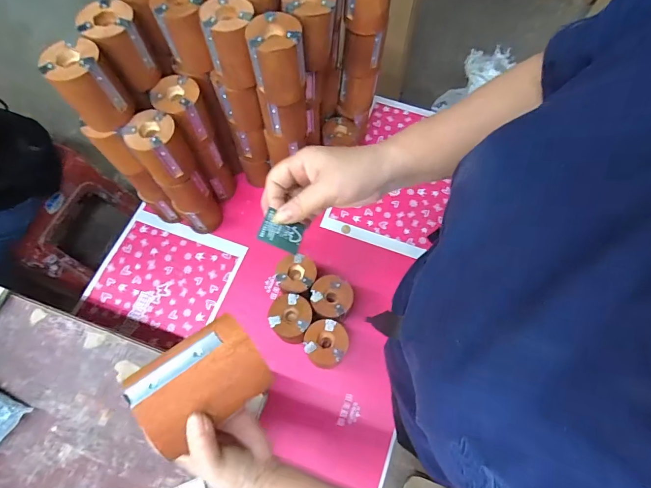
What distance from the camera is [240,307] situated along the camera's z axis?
0.774 meters

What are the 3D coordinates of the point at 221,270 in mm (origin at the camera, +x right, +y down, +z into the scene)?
(-228, 58, 795)

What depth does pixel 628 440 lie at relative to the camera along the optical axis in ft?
0.420

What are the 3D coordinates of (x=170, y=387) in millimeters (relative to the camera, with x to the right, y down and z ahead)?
(-121, 112, 284)

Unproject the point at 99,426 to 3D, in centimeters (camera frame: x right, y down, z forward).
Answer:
(-29.5, 23.9, 47.4)

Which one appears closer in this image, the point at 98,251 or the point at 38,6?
the point at 98,251

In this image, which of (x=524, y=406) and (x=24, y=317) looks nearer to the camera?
(x=524, y=406)

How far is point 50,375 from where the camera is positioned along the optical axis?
49.9 centimetres

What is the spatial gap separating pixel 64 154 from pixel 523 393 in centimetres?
105.8

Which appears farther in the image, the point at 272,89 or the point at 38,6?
the point at 38,6

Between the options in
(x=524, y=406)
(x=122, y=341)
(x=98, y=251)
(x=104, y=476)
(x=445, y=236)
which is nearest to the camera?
(x=524, y=406)

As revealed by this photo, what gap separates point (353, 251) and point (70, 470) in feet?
1.942

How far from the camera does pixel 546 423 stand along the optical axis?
6.03 inches

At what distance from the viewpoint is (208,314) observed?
2.503ft

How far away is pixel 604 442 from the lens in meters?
0.134

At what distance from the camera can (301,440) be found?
66.4 cm

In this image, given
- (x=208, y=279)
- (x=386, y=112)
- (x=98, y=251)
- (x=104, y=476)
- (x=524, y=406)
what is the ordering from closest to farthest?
1. (x=524, y=406)
2. (x=104, y=476)
3. (x=208, y=279)
4. (x=386, y=112)
5. (x=98, y=251)

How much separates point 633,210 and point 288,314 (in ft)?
1.883

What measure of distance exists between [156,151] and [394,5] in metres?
0.834

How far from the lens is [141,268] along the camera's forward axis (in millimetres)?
801

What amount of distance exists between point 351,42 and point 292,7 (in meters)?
0.194

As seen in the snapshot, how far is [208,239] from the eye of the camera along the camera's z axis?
2.688 ft

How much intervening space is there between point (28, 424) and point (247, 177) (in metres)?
0.591
